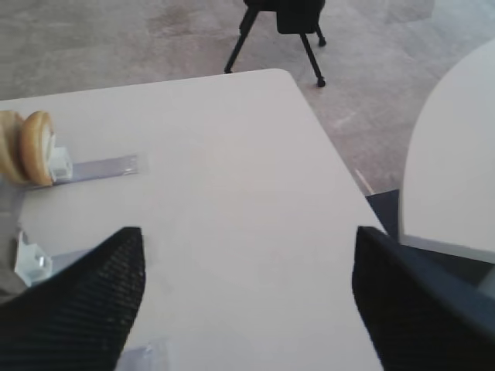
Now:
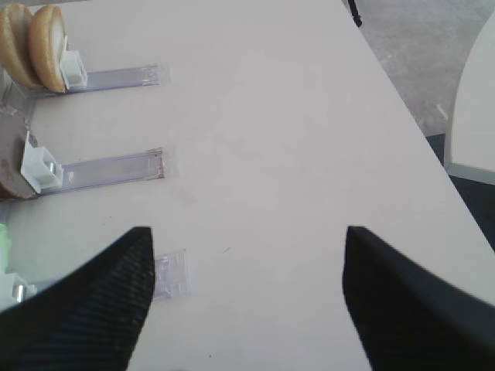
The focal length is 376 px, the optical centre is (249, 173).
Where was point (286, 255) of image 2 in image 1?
[258, 334]
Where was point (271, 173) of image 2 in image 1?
[242, 254]
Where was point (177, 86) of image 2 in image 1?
[156, 174]
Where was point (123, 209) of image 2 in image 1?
hidden
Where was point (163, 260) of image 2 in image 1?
[147, 348]
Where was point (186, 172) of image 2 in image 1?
[165, 257]
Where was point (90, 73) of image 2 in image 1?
[75, 165]
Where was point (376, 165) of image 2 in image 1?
[334, 242]
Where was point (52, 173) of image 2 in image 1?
[42, 267]
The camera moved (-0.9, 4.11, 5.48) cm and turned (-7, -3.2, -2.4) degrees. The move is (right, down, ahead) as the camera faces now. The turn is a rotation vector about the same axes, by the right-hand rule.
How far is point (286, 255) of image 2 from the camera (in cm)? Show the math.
In image 1: (258, 334)
Lens distortion: small
With the camera's turn undone = (258, 334) rotated by (7, 3.2, 2.4) degrees = (273, 283)
Shift in y = 283 - 255 = 28 px
Pixels from centre = 283 - 173 = 110 px
Depth = (focal length * move down - pixels from centre * move ahead) / shift = (376 * 4.11 - 110 * 5.48) / 28 = (1545.36 - 602.8) / 28 = 942.56 / 28 = 33.7 cm
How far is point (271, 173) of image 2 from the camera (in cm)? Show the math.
In image 1: (242, 254)
Lens distortion: small
With the camera's turn undone = (242, 254) rotated by (7, 3.2, 2.4) degrees = (261, 207)
Shift in y = 207 - 173 = 34 px
Pixels from centre = 207 - 173 = 34 px
Depth = (focal length * move down - pixels from centre * move ahead) / shift = (376 * 4.11 - 34 * 5.48) / 34 = (1545.36 - 186.32) / 34 = 1359.04 / 34 = 40.0 cm
